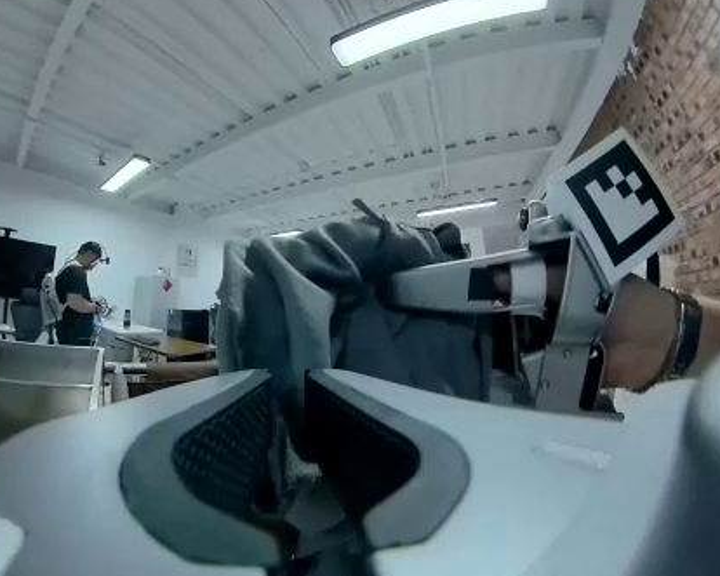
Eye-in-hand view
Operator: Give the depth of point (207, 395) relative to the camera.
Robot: Point (207, 395) is at a depth of 7.1 centimeters.
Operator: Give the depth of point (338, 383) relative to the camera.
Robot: Point (338, 383) is at a depth of 9.4 centimeters.
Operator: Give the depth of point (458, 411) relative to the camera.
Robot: Point (458, 411) is at a depth of 7.4 centimeters.
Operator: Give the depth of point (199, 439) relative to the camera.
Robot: Point (199, 439) is at a depth of 5.9 centimeters.
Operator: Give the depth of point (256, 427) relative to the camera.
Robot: Point (256, 427) is at a depth of 9.0 centimeters.
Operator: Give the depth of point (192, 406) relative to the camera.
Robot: Point (192, 406) is at a depth of 6.4 centimeters.
